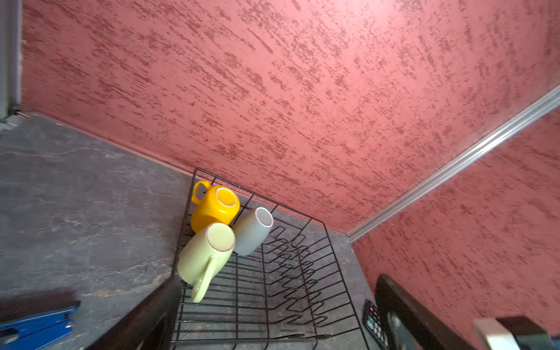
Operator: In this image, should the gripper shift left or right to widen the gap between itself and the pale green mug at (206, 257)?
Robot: right
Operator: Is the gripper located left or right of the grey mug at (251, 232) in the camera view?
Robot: right
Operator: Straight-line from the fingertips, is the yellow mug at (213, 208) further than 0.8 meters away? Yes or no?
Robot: No.
